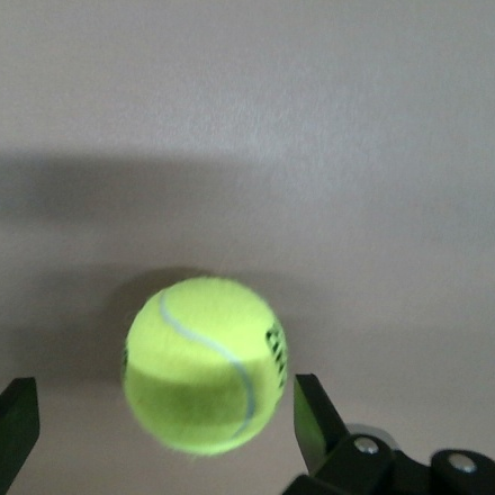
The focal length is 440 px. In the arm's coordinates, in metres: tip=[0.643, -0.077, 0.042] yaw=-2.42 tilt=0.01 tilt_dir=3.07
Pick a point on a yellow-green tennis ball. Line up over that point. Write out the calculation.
Yellow-green tennis ball: pixel (206, 348)
Where the gripper would land: (166, 385)
Gap right in the image ≈ 0.015 m
Gap up in the image ≈ 0.019 m
Image right, in the arm's axes = (cos(yaw), sin(yaw)) = (cos(-2.42), sin(-2.42)) = (-0.751, -0.661)
Image up, in the arm's axes = (-sin(yaw), cos(yaw)) = (0.661, -0.751)
Move = gap right × image right + gap up × image up = 0.015 × (-0.751, -0.661) + 0.019 × (0.661, -0.751) = (0.001, -0.024) m
New position = tip + move = (0.643, -0.077) + (0.001, -0.024) = (0.644, -0.101) m
Distance to move = √(0.001² + (-0.024)²) = 0.024 m
Already lined up (within 0.02 m)? 0.024 ≥ 0.02, so no
